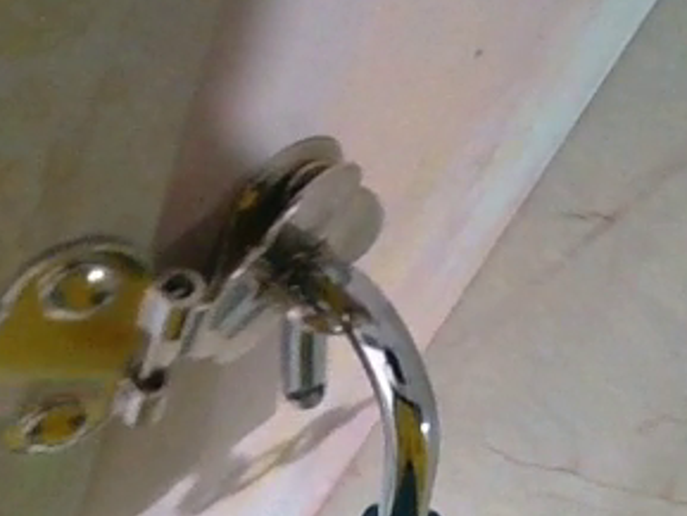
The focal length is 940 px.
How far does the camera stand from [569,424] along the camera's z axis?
135 mm

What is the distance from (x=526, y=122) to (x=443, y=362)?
2.05 inches

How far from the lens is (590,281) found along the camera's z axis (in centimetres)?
12.5

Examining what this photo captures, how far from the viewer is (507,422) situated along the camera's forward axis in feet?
0.469

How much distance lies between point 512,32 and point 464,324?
0.205 ft

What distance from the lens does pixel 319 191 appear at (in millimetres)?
77

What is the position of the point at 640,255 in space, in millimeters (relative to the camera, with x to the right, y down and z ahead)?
(38, 0, 119)

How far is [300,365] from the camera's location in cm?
8.8

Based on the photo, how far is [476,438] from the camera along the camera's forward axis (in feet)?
0.487

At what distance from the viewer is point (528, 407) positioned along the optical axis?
13.9 cm

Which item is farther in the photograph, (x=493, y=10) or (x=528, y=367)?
(x=528, y=367)

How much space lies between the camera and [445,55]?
84 mm

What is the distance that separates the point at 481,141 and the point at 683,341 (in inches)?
1.56

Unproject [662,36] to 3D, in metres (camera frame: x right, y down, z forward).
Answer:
(0.037, -0.025, 0.109)

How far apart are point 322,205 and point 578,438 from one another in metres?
0.073

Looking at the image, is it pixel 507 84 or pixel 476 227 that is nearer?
pixel 507 84

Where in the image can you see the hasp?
[86, 341]
